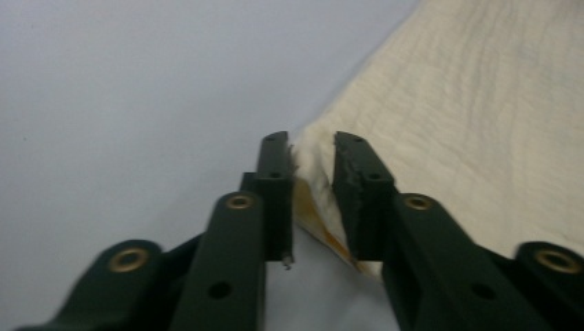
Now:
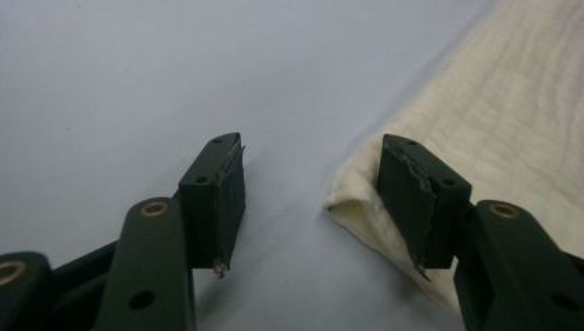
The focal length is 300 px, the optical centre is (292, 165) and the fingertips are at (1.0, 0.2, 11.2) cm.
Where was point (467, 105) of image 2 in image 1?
[386, 93]
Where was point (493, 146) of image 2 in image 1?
[411, 127]
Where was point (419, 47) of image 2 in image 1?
[347, 49]
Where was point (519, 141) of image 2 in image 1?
[431, 122]
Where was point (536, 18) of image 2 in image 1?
[440, 21]
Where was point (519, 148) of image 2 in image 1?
[432, 128]
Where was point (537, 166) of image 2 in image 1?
[447, 142]
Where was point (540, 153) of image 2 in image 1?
[449, 131]
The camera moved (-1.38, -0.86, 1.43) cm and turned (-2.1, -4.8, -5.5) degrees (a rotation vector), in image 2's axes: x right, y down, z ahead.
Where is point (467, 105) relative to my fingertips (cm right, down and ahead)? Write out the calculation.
Same point in image 1: (386, 93)
Lens distortion: small
Without the rotation = (386, 93) rotated by (2.1, 4.8, 5.5) degrees = (423, 90)
Disparity in x = 423 - 467 = -44 px
Pixels from centre = 423 - 292 = 131 px
Depth = (focal length · move right - pixels from centre · move ahead) / disparity = (300 · (-1.38) - 131 · 1.43) / (-44) = (-414 - 187.33) / (-44) = -601.33 / (-44) = 13.7 cm
Right of the camera = (x - centre x) · depth / focal length = (467 - 292) · 13.7 / 300 = 8.0 cm
Down from the camera = (y - centre y) · depth / focal length = (105 - 165) · 13.7 / 300 = -2.7 cm
Offset = (right, down, depth) - fingertips = (8.0, -2.7, 13.7) - (1.0, 0.2, 11.2) = (7.0, -2.9, 2.5) cm
Between the fingers? no
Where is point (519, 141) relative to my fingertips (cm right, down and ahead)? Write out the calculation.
Same point in image 1: (431, 122)
Lens distortion: small
Without the rotation = (431, 122) rotated by (2.1, 4.8, 5.5) degrees = (468, 124)
Disparity in x = 468 - 519 = -51 px
Pixels from centre = 468 - 292 = 176 px
Depth = (focal length · move right - pixels from centre · move ahead) / disparity = (300 · (-1.38) - 176 · 1.43) / (-51) = (-414 - 251.68) / (-51) = -665.68 / (-51) = 13.1 cm
Right of the camera ≈ 10.1 cm
Down from the camera ≈ -1.1 cm
Offset = (right, down, depth) - fingertips = (10.1, -1.1, 13.1) - (1.0, 0.2, 11.2) = (9.1, -1.3, 1.9) cm
Between the fingers? no
